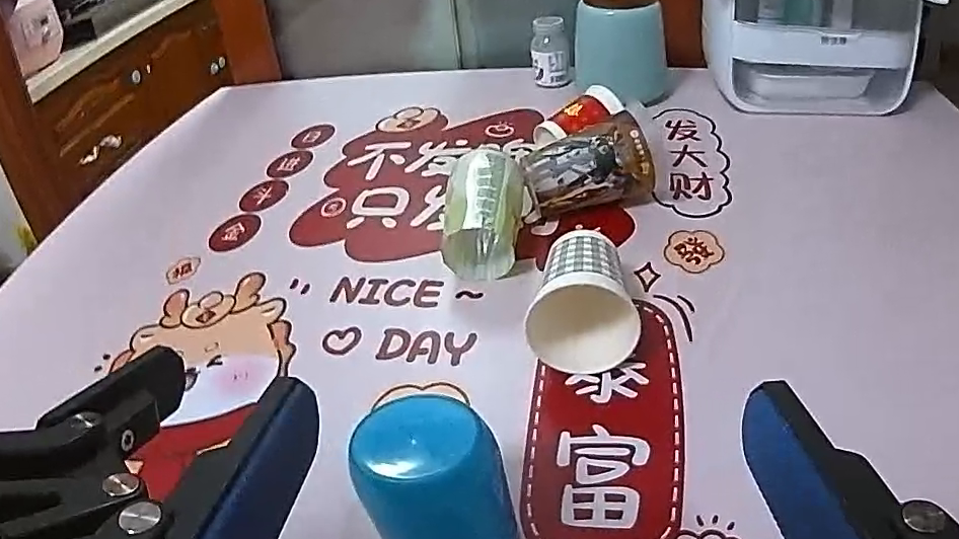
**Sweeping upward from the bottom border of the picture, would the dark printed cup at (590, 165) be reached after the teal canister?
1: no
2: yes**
1

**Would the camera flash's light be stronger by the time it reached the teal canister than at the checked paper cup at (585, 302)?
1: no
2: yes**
1

